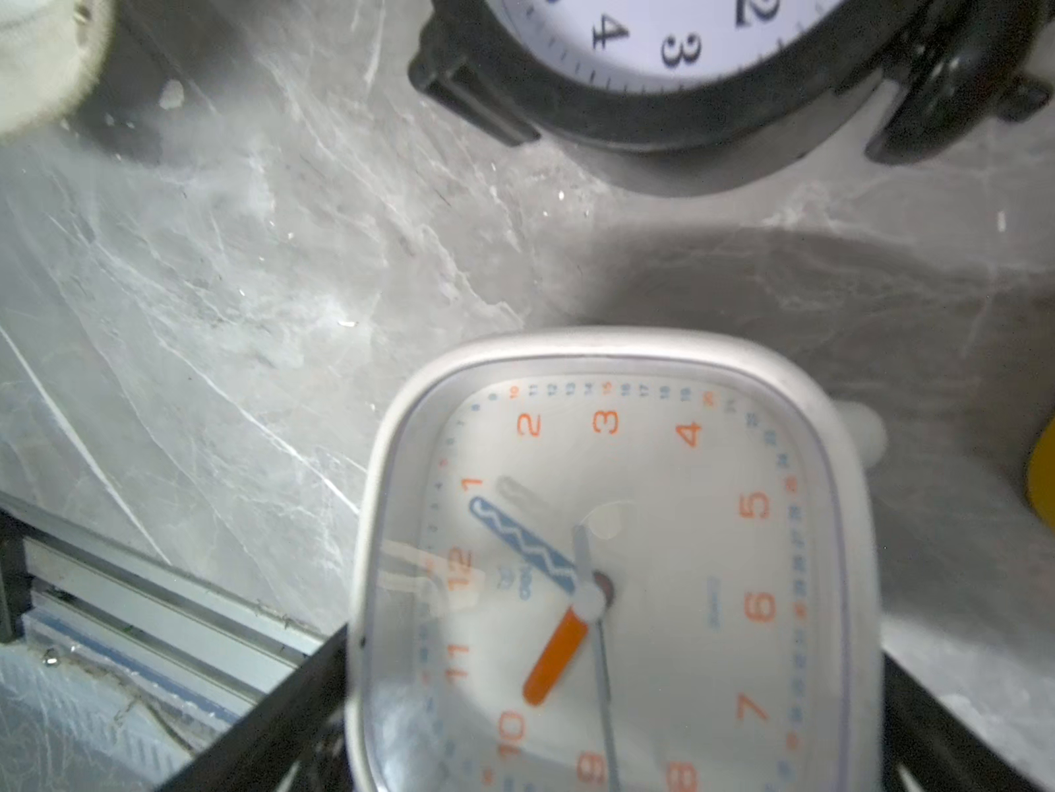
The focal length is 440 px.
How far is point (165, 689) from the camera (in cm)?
23.7
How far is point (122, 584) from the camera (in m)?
0.23
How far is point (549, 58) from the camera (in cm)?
9.0
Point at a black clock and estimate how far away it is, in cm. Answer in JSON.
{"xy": [685, 94], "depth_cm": 7.8}
